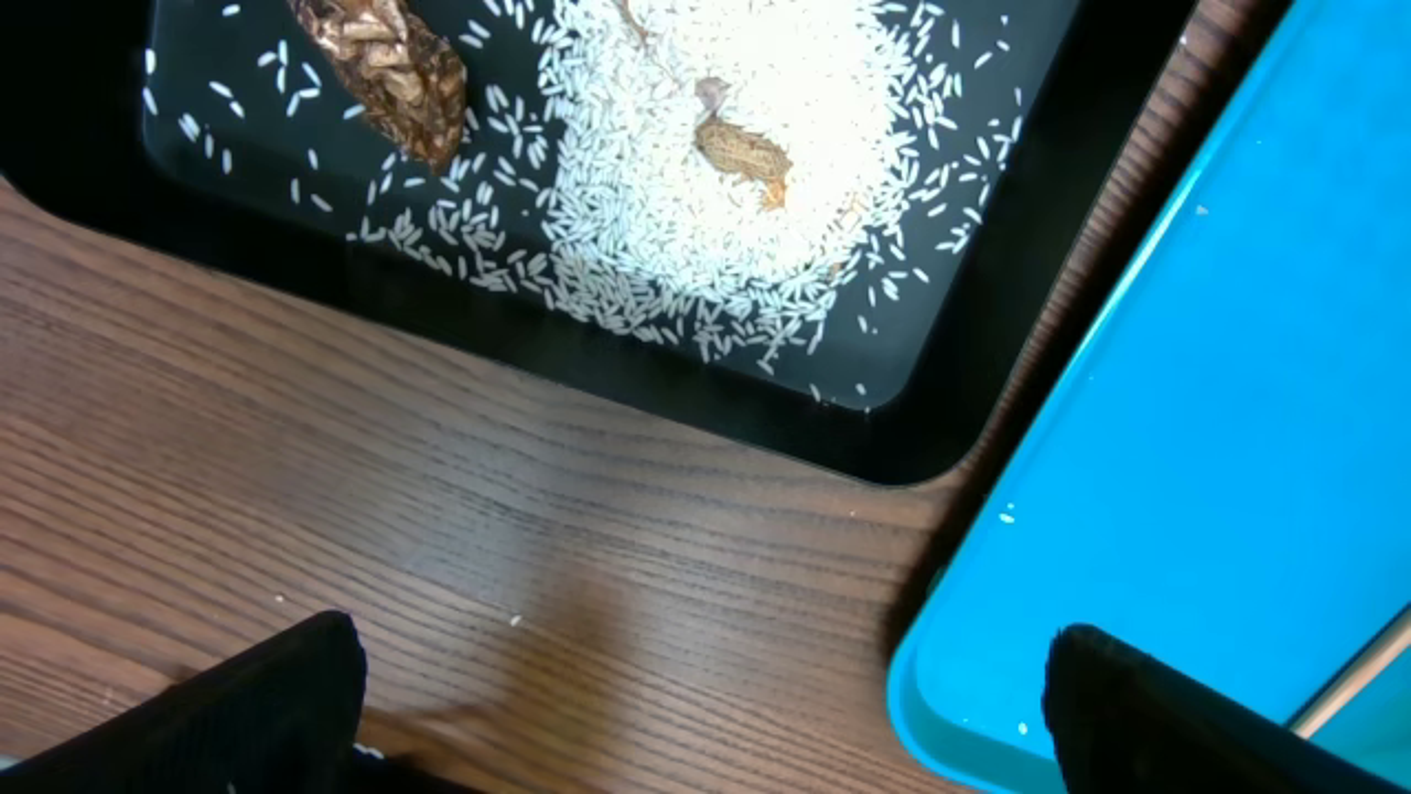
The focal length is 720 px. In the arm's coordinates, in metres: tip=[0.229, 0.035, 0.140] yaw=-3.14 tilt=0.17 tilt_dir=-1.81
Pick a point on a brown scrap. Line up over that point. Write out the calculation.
Brown scrap: pixel (400, 67)
Spot straight below the gripper: (688, 392)
Offset right in the image ≈ -0.074 m
Offset up in the image ≈ 0.088 m
Image right, in the arm's axes = (cos(yaw), sin(yaw)) = (cos(-3.14), sin(-3.14)) = (-1.000, -0.002)
Image up, in the arm's axes = (-sin(yaw), cos(yaw)) = (0.002, -1.000)
Move = offset right * image right + offset up * image up = -0.074 * (-1.000, -0.002) + 0.088 * (0.002, -1.000) = (0.074, -0.088) m
New position = tip + move = (0.229, 0.035) + (0.074, -0.088) = (0.303, -0.053) m
Length of the move = sqrt(0.074^2 + (-0.088)^2) = 0.115 m
Lined up before moving (within 0.02 m)? 0.115 >= 0.02, so no
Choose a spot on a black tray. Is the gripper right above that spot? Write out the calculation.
Black tray: pixel (80, 162)
Spot straight below the gripper: (688, 392)
Offset right in the image ≈ -0.163 m
Offset up in the image ≈ 0.064 m
Image right, in the arm's axes = (cos(yaw), sin(yaw)) = (cos(-3.14), sin(-3.14)) = (-1.000, -0.002)
Image up, in the arm's axes = (-sin(yaw), cos(yaw)) = (0.002, -1.000)
Move = offset right * image right + offset up * image up = -0.163 * (-1.000, -0.002) + 0.064 * (0.002, -1.000) = (0.163, -0.064) m
New position = tip + move = (0.229, 0.035) + (0.163, -0.064) = (0.392, -0.029) m
Length of the move = sqrt(0.163^2 + (-0.064)^2) = 0.175 m
Lined up (within 0.02 m)? 0.175 >= 0.02, so no
